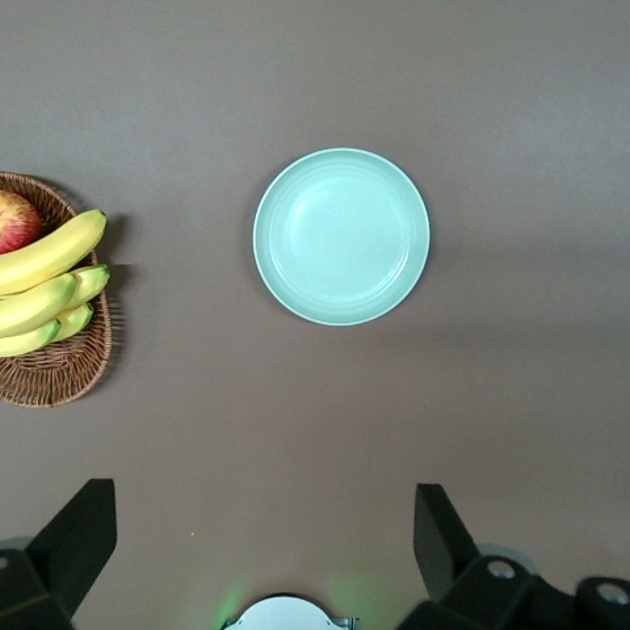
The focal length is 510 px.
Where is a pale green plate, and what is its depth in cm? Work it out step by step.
Position in the image: (341, 236)
Opposite edges: (278, 300), (405, 173)
Apparent span = √((405 − 278)² + (300 − 173)²) = 180 px
Physical span ≈ 20.0 cm
Distance = focal length × physical span ÷ apparent span = 510 × 20.0 ÷ 180 = 56.7 cm
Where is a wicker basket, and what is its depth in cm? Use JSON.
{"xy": [45, 374], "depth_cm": 63.5}
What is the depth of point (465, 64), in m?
0.549
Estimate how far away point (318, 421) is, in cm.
65.5
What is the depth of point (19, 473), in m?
0.682
